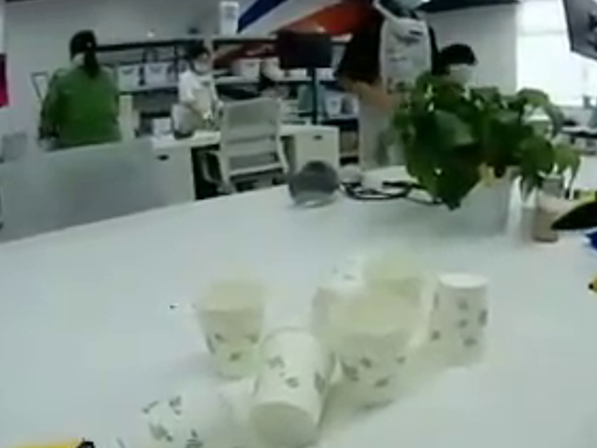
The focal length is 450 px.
Given 84 cm, is the cup located at (372, 338) nearer the camera than that?
yes
Find a potted plant. Give the pixel, then the depth in centimeters.
(479, 139), 73.6 cm
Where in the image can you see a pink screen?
I don't see the pink screen anywhere in the frame.
need distance the point at (321, 317) to the point at (192, 442)
[centimeters]
In the real scene, the point at (321, 317) and the point at (192, 442) are separated by 26.9 cm, point to point.
Point to a white table, then give the depth in centimeters.
(88, 298), 63.4 cm
